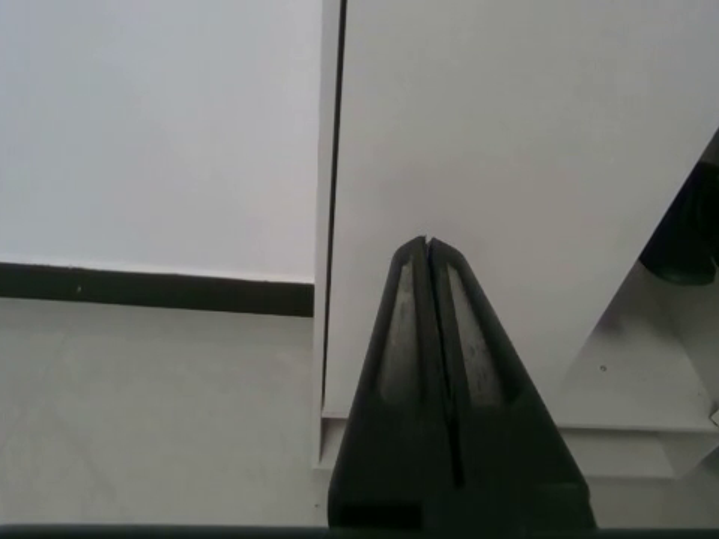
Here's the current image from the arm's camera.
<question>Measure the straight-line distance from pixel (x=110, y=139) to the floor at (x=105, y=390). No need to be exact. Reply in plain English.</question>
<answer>The real-world distance between pixel (x=110, y=139) and the floor at (x=105, y=390) is approximately 35 cm.</answer>
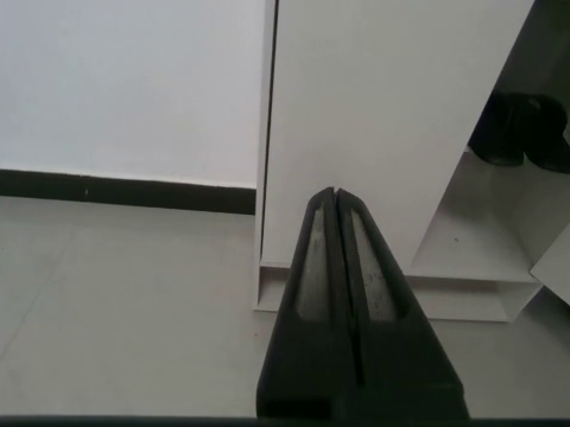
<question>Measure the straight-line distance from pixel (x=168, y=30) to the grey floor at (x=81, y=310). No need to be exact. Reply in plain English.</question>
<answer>The real-world distance between pixel (x=168, y=30) and the grey floor at (x=81, y=310) is approximately 53 cm.</answer>
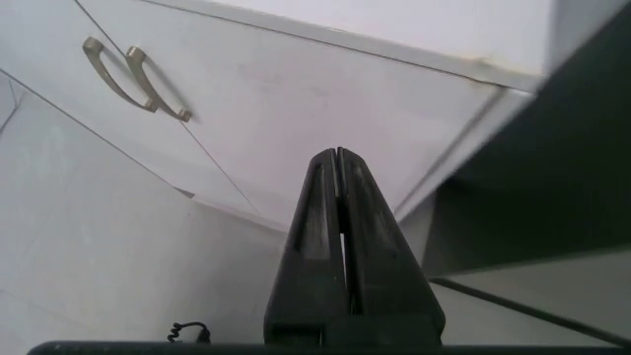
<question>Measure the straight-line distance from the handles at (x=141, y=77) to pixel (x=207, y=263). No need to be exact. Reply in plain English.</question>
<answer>The real-world distance between the handles at (x=141, y=77) and pixel (x=207, y=263) is approximately 83 cm.</answer>
